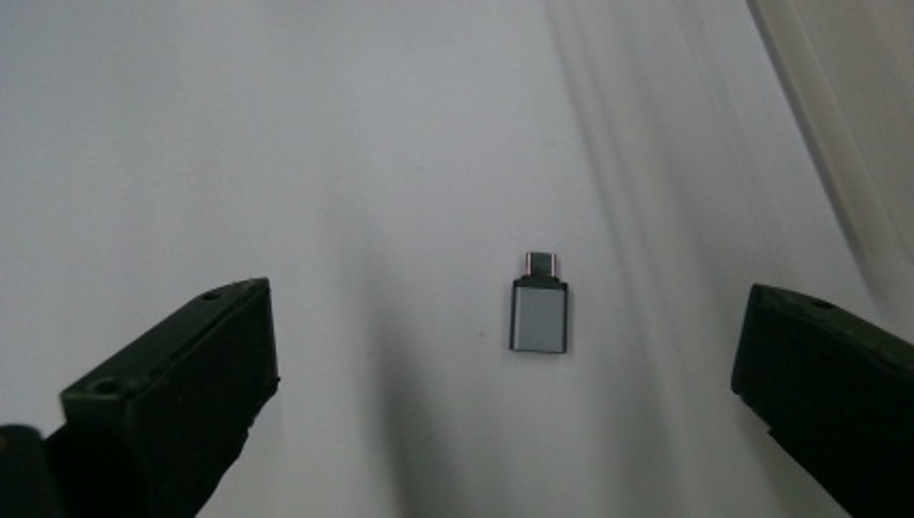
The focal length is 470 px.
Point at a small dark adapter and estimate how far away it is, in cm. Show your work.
Pixel: (537, 292)
Opposite edges: (537, 350), (541, 253)
Apparent size = √((541 - 537)² + (350 - 253)²) = 97 px
Actual size ≈ 2.7 cm
Depth = focal length · actual size / apparent size = 470 · 2.7 / 97 = 13.1 cm
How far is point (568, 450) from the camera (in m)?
0.120
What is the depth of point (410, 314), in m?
0.130
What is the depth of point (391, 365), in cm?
12.7
